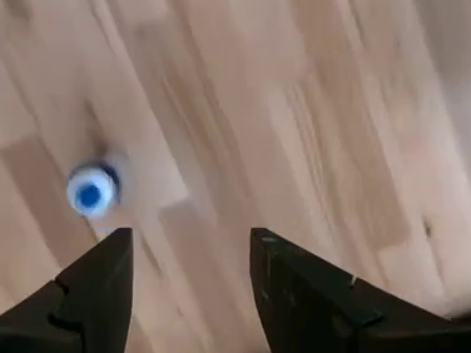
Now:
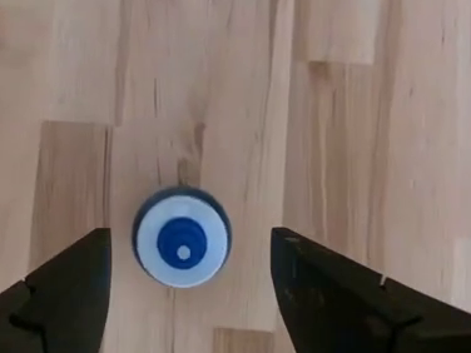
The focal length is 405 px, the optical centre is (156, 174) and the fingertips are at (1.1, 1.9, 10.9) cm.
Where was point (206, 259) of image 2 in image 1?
[102, 197]
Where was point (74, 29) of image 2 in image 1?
out of view
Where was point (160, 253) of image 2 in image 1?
[83, 203]
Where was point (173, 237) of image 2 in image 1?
[85, 194]
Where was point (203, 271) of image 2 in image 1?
[100, 205]
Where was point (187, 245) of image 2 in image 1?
[91, 196]
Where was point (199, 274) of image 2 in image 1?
[103, 204]
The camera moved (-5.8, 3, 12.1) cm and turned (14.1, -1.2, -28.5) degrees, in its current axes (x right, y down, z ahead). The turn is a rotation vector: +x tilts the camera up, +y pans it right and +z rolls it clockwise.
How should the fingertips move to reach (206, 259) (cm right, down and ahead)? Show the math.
Same point in image 1: (102, 197)
Lens distortion: small
Without the rotation = (102, 197) rotated by (-14.1, 1.2, 28.5) degrees = (79, 268)
Shift in x = 79 - 206 = -127 px
Pixels from centre = 79 - 156 = -77 px
Depth = (focal length · move right - pixels from centre · move ahead) / shift = (405 · (-5.8) - (-77) · 12.1) / (-127) = (-2349 - (-931.7)) / (-127) = -1417.3 / (-127) = 11.2 cm
Right of the camera = (x - centre x) · depth / focal length = (206 - 156) · 11.2 / 405 = 1.4 cm
Down from the camera = (y - centre y) · depth / focal length = (259 - 174) · 11.2 / 405 = 2.4 cm
Offset = (right, down, depth) - fingertips = (1.4, 2.4, 11.2) - (1.1, 1.9, 10.9) = (0.3, 0.5, 0.3) cm
Between the fingers? yes
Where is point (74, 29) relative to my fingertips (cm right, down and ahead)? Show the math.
Same point in image 1: out of view, so can't triangulate
Depth by eye ≈ 22.3 cm
Right of the camera = (x - centre x) · depth / focal length = (74 - 156) · 22.3 / 405 = -4.5 cm
Down from the camera = (y - centre y) · depth / focal length = (29 - 174) · 22.3 / 405 = -8.0 cm
Offset = (right, down, depth) - fingertips = (-4.5, -8.0, 22.3) - (1.1, 1.9, 10.9) = (-5.6, -9.9, 11.4) cm
Between the fingers? no
